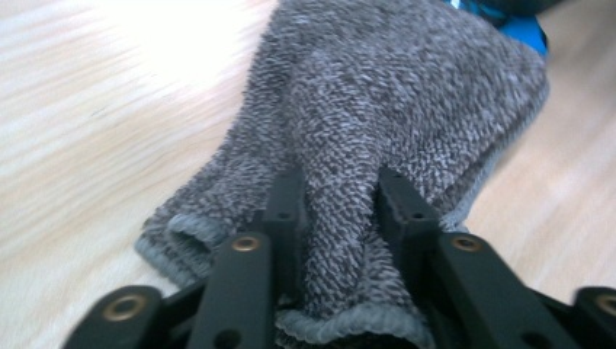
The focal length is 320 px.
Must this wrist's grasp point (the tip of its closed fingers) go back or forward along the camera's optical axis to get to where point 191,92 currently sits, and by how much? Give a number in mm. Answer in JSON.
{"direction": "forward", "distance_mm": 29}

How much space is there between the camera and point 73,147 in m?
0.12

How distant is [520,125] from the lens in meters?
0.10

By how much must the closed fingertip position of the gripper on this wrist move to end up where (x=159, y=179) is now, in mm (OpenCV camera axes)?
(-67, -6, 8)

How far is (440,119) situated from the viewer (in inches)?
3.84

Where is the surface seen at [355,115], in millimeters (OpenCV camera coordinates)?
(13, -17, 90)

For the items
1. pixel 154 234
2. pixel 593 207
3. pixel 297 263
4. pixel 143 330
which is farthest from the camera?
pixel 593 207

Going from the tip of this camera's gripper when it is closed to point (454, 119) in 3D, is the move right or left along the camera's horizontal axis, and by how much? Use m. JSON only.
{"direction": "right", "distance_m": 0.036}

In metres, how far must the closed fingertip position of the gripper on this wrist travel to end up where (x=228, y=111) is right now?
0.06

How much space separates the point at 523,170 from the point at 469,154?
0.207ft

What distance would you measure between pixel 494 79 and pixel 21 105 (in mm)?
182

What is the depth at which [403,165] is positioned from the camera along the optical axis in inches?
3.70

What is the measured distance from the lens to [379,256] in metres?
0.08

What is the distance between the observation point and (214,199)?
9.3cm

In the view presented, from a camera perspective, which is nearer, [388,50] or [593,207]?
[388,50]

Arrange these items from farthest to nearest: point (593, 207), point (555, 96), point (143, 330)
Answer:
point (555, 96) → point (593, 207) → point (143, 330)

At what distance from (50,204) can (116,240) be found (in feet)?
0.10

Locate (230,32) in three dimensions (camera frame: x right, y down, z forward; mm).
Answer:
(-40, -74, 163)

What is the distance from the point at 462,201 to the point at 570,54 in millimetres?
151

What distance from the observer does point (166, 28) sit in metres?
0.16

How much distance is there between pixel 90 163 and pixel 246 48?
0.288ft

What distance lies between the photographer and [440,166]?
9.4cm

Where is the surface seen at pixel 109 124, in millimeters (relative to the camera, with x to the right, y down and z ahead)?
(-83, -21, 131)

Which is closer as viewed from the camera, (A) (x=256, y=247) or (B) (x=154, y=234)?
(A) (x=256, y=247)

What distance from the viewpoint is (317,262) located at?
7.7cm

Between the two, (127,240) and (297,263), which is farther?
(127,240)

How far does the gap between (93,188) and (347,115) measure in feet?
0.32
